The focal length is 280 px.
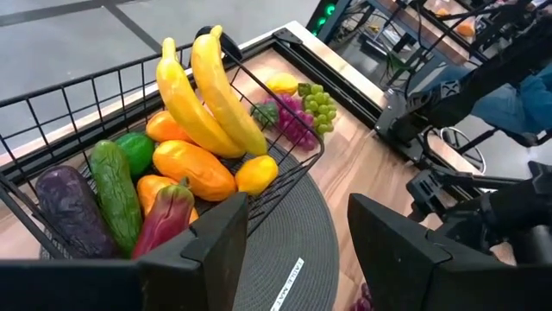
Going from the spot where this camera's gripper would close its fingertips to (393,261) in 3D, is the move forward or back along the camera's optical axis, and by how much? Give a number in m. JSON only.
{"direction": "back", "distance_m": 0.036}

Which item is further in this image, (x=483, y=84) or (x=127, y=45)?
(x=127, y=45)

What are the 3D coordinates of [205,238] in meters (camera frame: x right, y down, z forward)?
(-0.018, 0.020, 0.068)

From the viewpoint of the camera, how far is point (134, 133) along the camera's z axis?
0.344 meters

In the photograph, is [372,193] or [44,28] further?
[44,28]

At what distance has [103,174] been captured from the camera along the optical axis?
284 mm

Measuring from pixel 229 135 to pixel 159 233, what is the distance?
149 mm

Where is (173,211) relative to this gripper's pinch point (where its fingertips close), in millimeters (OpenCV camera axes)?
(-114, 34, 168)

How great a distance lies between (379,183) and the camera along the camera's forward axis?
21.50 inches

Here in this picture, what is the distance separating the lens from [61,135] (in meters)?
0.337

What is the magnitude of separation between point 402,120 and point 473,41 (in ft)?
3.837

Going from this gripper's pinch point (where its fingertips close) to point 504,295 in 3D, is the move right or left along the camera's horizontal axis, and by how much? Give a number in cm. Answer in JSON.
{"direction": "right", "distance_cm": 2.5}

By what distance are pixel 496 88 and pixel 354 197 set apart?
0.541 m

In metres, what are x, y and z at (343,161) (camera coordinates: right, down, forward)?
(0.127, 0.006, 0.538)

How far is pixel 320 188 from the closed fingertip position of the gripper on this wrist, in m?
0.374

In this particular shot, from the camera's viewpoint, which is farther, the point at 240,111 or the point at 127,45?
the point at 127,45

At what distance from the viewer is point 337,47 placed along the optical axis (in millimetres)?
2187

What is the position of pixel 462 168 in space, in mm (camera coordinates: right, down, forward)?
(455, 24, 681)

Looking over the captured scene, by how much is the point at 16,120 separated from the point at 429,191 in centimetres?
150.2

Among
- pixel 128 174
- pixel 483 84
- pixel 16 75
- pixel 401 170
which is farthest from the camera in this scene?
pixel 16 75

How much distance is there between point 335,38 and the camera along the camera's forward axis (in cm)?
205.3

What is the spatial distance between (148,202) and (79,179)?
0.072 m

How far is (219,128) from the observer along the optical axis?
35.4cm

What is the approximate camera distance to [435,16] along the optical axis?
1.388 meters

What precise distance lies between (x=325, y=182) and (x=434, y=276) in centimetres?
43.5

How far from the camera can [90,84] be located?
136.0 centimetres

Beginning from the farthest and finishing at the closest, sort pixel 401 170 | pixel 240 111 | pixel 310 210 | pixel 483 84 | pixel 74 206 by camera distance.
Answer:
pixel 401 170
pixel 483 84
pixel 310 210
pixel 240 111
pixel 74 206
